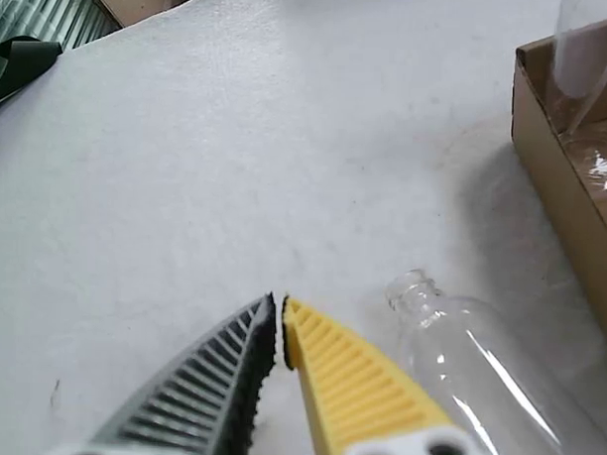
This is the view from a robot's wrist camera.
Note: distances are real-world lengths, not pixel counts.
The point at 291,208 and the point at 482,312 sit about 11 centimeters from each other.
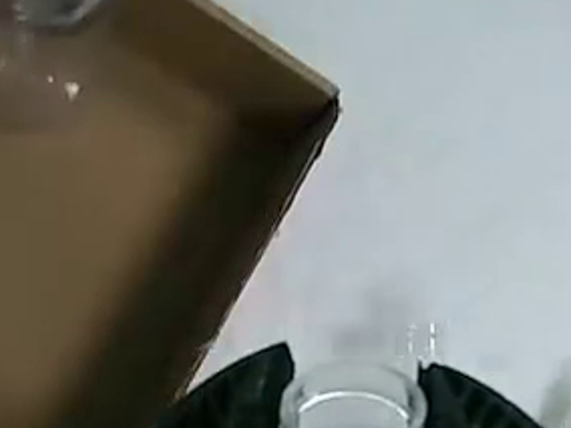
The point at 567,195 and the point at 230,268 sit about 17 centimeters from each other.
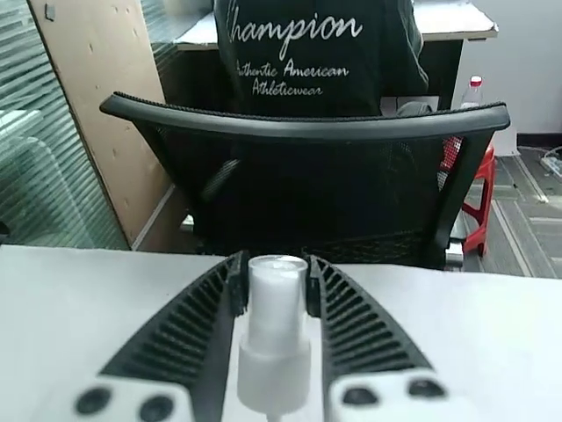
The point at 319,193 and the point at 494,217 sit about 138 centimeters from each other.
